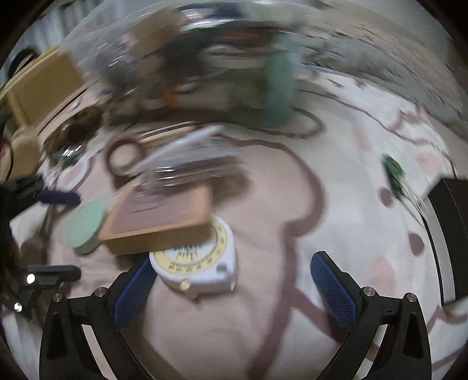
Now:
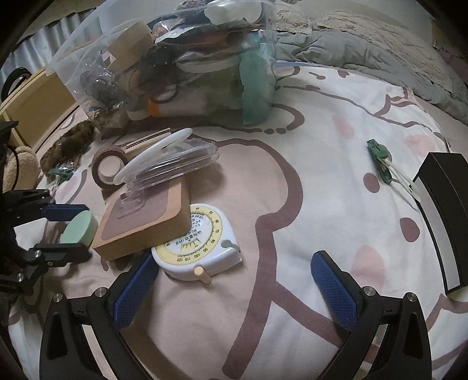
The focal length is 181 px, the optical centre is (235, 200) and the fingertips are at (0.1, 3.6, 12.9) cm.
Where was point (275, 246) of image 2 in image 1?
[297, 251]
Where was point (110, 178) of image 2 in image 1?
[121, 168]
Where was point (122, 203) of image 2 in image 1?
[136, 196]
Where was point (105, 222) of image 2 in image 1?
[115, 214]
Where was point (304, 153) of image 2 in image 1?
[326, 161]
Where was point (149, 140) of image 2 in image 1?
[166, 133]
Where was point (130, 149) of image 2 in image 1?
[145, 140]
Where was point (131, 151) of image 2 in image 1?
[146, 142]
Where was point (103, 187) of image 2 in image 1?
[113, 176]
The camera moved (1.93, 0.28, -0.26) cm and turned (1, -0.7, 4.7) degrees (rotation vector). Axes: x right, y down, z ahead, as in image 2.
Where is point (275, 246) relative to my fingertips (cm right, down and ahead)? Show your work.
In image 1: (297, 251)
Lens distortion: too large to triangulate
Depth ≈ 10.5 cm
Right of the camera = (x - centre x) × depth / focal length = (275 - 235) × 10.5 / 181 = 2.3 cm
Down from the camera = (y - centre y) × depth / focal length = (246 - 200) × 10.5 / 181 = 2.7 cm
From the fingertips = (right, down, depth) - fingertips = (2.3, 2.7, 10.5) - (0.1, 3.6, 12.9) = (2.2, -0.9, -2.4) cm
Is that point where the fingertips would close? maybe
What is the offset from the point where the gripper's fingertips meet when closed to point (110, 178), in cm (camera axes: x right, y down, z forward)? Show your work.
In image 1: (121, 168)
Lens distortion: too large to triangulate
Depth ≈ 14.8 cm
Right of the camera ≈ -12.5 cm
Down from the camera ≈ -2.2 cm
From the fingertips = (right, down, depth) - fingertips = (-12.5, -2.2, 14.8) - (0.1, 3.6, 12.9) = (-12.6, -5.8, 1.9) cm
Is that point where the fingertips would close? no
